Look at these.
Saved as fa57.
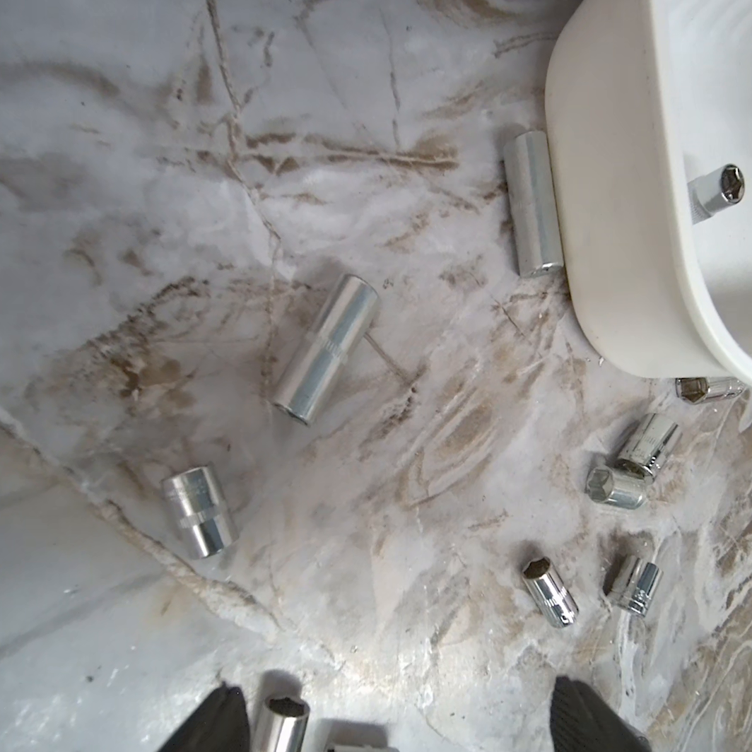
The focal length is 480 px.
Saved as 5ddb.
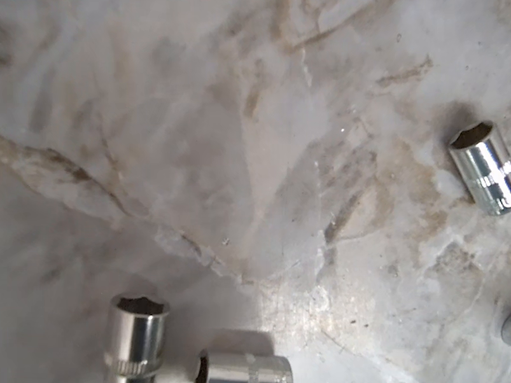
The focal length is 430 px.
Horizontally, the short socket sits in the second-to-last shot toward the left.
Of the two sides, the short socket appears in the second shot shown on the right.
